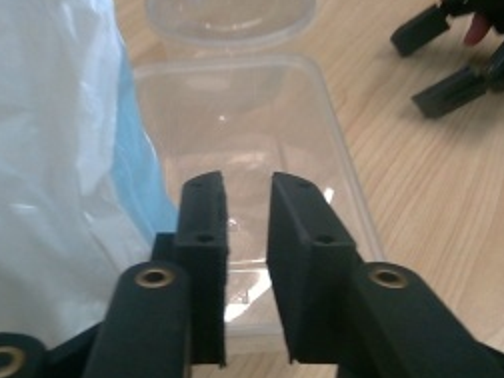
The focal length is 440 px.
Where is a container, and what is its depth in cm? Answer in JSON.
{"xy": [231, 9], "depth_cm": 35.4}
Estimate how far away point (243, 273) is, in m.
0.24
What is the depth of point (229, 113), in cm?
32.1
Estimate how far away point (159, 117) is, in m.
0.32
